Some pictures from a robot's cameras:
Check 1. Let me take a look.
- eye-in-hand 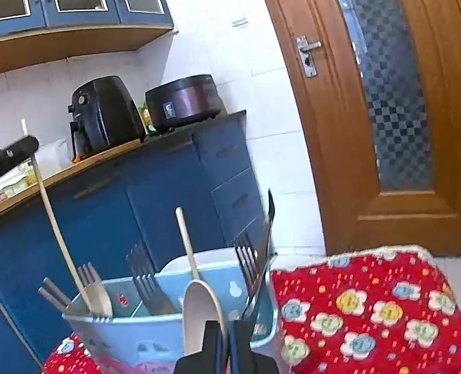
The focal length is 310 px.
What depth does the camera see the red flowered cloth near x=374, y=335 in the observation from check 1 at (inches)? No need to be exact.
11 inches.
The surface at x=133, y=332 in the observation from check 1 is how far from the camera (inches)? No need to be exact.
8 inches.
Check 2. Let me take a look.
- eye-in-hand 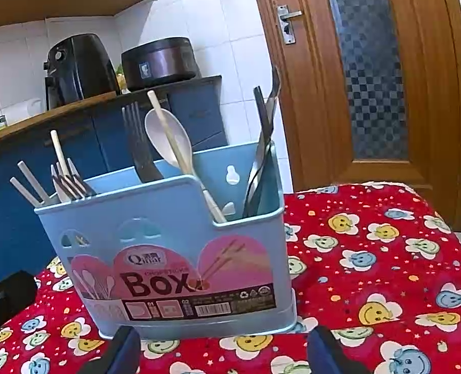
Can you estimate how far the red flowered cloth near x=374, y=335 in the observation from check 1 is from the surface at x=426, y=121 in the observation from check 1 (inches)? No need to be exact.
44 inches.
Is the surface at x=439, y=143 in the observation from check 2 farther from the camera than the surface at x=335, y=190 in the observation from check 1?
Nope.
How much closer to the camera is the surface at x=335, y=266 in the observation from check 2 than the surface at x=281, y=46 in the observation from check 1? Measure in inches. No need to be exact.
38 inches.
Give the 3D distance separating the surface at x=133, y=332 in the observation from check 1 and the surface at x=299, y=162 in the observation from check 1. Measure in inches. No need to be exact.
52 inches.
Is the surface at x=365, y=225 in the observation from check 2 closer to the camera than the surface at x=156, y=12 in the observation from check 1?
Yep.
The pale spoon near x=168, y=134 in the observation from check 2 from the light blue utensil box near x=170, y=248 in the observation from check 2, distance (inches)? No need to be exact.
3 inches.
